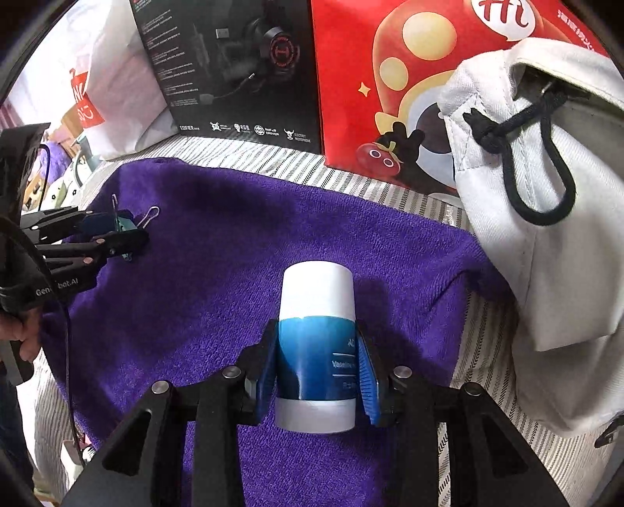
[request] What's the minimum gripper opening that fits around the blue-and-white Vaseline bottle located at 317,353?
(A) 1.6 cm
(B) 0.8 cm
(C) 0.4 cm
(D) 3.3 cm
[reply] D
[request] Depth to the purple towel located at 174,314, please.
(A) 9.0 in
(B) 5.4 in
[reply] B
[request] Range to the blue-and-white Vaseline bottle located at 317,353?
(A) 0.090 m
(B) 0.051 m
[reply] A
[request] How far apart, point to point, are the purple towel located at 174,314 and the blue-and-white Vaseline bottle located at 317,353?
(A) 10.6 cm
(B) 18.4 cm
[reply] A
